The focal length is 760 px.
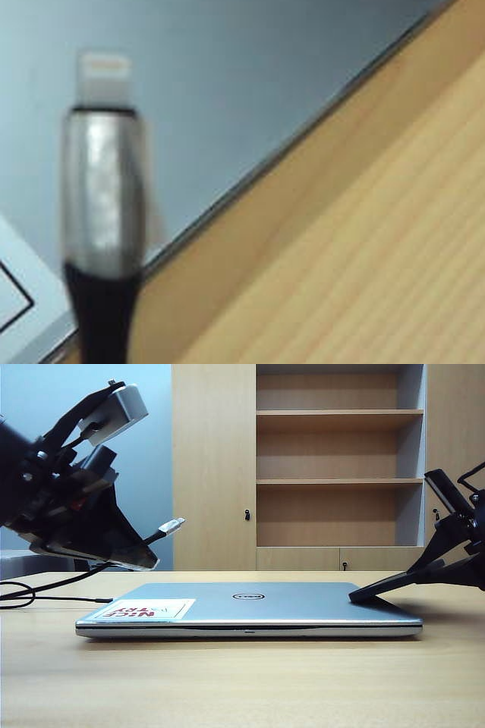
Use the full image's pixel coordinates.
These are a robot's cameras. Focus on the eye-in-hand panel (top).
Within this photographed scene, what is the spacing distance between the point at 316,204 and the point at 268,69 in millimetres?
40

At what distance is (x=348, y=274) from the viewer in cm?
20.5

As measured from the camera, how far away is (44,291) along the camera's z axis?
0.170m

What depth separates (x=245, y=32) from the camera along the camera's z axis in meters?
0.213

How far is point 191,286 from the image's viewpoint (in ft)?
0.644

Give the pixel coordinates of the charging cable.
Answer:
(102, 211)

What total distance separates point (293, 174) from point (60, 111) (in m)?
0.068

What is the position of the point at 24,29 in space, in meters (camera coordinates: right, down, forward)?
(-0.060, -0.042, 0.201)

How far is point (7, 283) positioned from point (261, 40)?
96mm

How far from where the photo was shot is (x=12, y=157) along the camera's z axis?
0.601 feet

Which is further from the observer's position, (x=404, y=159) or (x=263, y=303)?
(x=404, y=159)

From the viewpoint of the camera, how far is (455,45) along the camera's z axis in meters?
0.248

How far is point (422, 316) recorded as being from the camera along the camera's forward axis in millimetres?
203

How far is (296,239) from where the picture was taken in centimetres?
20.7

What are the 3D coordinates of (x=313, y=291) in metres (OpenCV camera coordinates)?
(0.018, 0.028, 0.201)

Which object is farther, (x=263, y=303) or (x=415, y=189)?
(x=415, y=189)

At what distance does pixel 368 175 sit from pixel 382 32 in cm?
4.2
